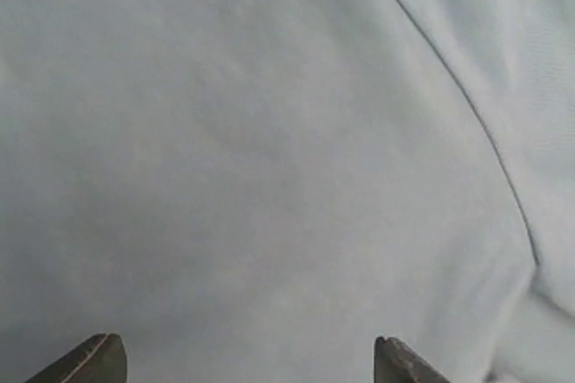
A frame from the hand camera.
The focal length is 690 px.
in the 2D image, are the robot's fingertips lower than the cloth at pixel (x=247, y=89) yes
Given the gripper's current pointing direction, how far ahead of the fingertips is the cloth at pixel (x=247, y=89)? approximately 7.6 cm
